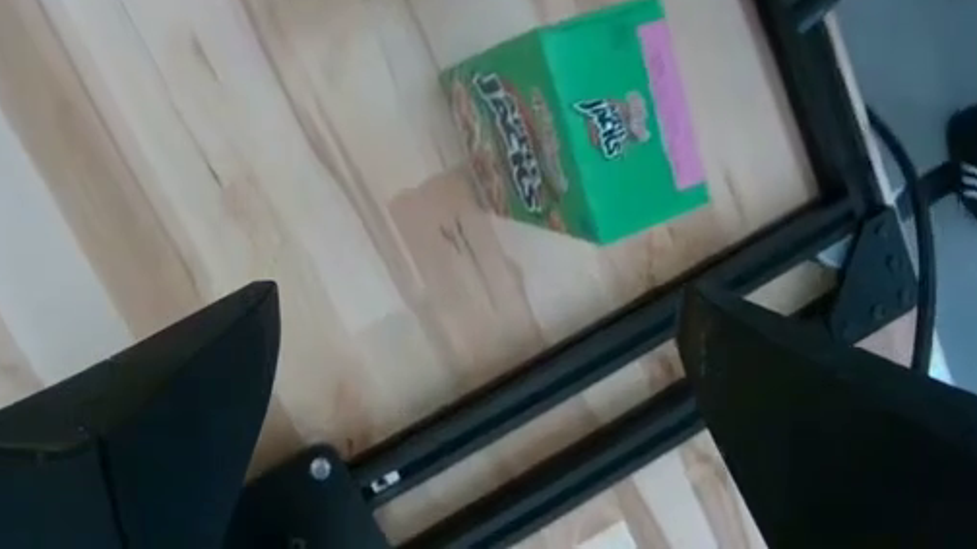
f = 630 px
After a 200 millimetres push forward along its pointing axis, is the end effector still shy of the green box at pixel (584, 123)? No
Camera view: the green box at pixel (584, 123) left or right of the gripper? Should be right.
